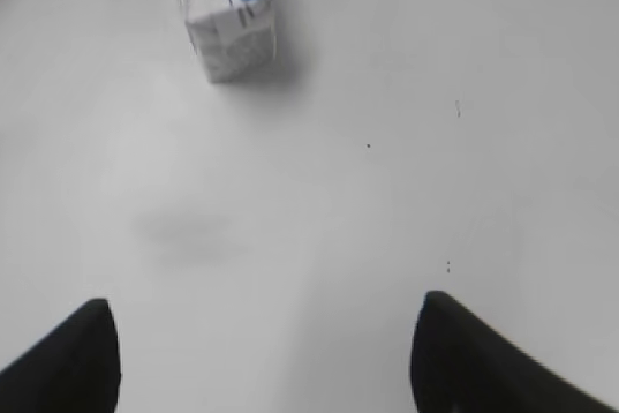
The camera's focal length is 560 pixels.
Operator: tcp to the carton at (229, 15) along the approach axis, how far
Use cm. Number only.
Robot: 13
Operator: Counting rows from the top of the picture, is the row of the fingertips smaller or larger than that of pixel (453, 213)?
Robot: larger
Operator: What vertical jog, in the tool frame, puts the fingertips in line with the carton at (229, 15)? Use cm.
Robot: 6 up
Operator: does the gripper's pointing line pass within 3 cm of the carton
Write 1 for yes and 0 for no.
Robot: 0
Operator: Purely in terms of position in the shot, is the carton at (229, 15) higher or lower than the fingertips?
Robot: higher
